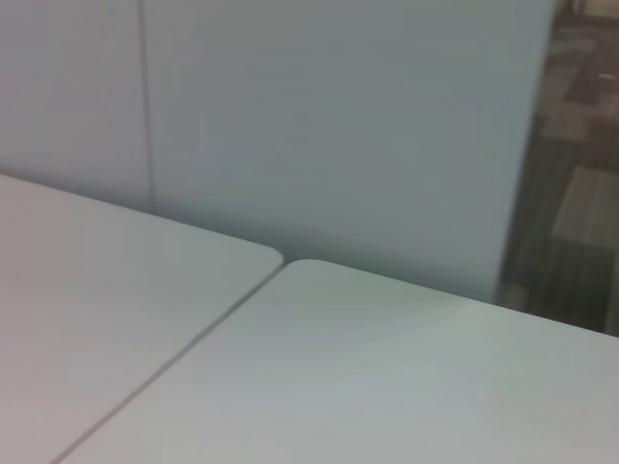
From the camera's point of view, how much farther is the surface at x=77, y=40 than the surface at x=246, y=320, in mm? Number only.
154

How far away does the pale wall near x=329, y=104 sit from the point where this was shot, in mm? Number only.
670

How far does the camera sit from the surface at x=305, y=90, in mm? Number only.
674

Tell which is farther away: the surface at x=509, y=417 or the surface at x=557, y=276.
surface at x=557, y=276

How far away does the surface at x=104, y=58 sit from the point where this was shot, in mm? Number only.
751

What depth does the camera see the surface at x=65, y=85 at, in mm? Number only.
785

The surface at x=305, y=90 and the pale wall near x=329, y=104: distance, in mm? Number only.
27

